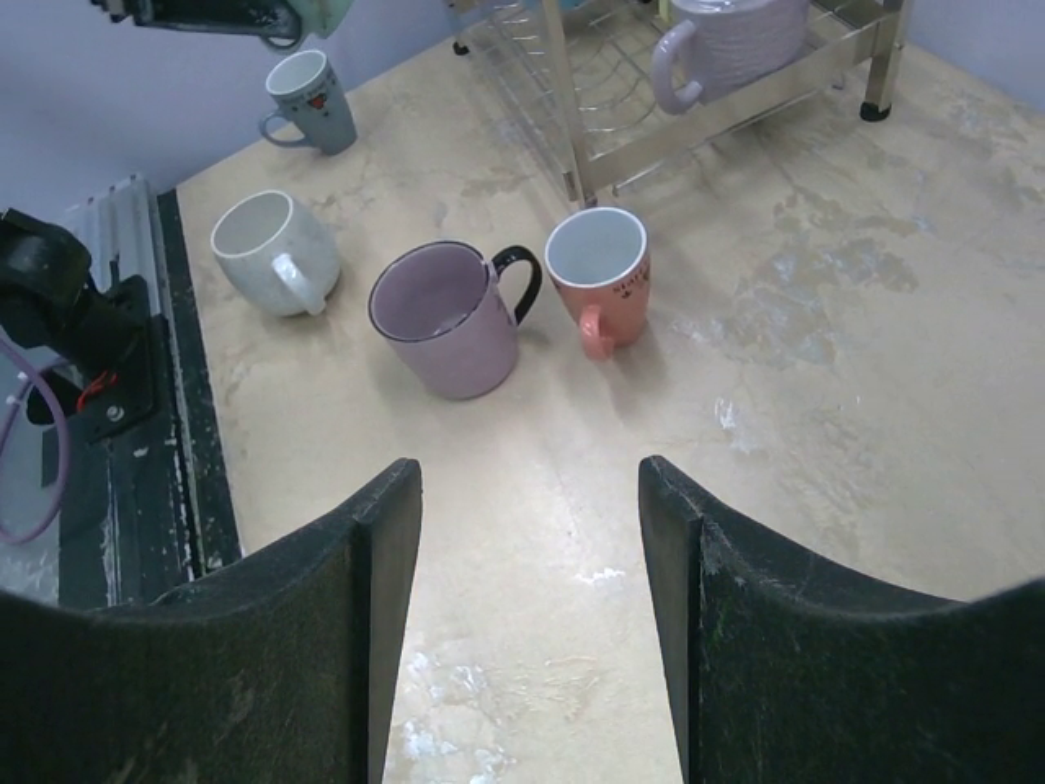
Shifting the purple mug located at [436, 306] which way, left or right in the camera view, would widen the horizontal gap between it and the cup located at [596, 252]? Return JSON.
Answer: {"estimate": "left"}
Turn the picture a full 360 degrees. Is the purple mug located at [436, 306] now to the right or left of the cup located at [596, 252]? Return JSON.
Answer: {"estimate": "left"}
